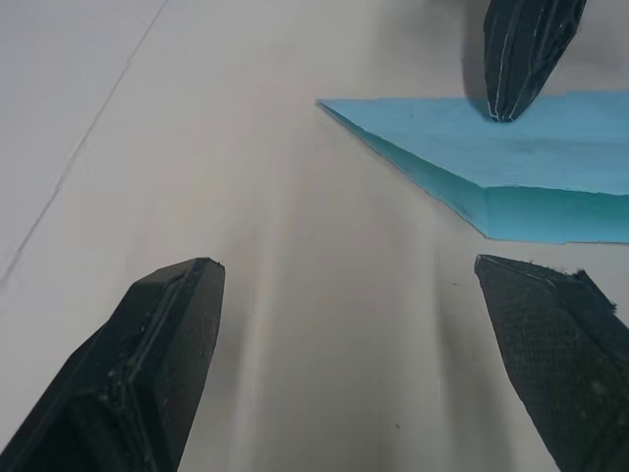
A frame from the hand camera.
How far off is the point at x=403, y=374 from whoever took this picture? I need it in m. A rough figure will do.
I'd say 0.12 meters.
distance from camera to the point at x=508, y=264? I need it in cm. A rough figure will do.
Looks like 9 centimeters.
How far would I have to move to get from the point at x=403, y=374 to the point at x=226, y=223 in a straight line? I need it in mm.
Approximately 90 millimeters.
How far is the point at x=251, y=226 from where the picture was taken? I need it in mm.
158 millimeters, roughly.
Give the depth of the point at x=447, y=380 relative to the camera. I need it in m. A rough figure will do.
That's 0.12 meters.
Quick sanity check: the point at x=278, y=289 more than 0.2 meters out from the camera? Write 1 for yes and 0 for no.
0
